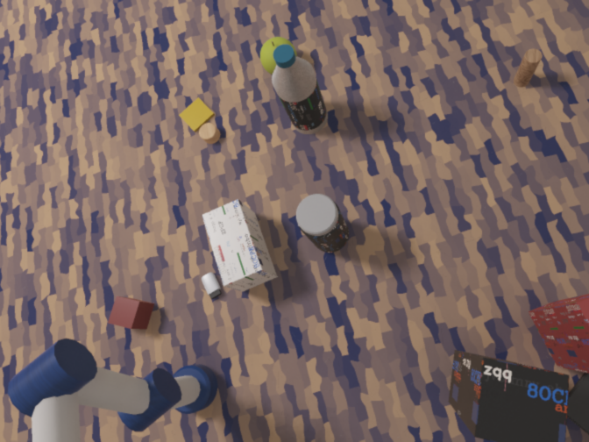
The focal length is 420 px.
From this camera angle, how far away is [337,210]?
579mm

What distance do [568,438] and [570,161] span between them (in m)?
0.40

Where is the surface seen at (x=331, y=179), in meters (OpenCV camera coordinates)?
(0.064, -0.072, 0.713)

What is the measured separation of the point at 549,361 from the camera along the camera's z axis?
563mm

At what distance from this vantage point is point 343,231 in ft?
2.02

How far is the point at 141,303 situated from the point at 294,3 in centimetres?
63.2

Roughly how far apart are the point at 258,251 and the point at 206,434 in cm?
29.4

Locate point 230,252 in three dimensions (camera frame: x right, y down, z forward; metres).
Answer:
(-0.096, 0.047, 0.634)

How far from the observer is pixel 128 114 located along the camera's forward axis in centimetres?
85.2

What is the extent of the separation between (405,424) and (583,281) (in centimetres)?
32.9

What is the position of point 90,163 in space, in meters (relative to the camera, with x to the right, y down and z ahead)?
(-0.396, -0.112, 0.841)

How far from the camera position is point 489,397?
38.3 cm

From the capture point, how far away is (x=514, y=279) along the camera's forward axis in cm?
60.1

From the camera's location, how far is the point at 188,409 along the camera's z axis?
2.078ft

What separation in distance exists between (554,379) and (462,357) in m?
0.15

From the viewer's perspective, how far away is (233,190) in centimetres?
75.2

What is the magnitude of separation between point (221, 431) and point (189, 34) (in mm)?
746

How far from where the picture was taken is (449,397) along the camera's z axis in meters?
0.58
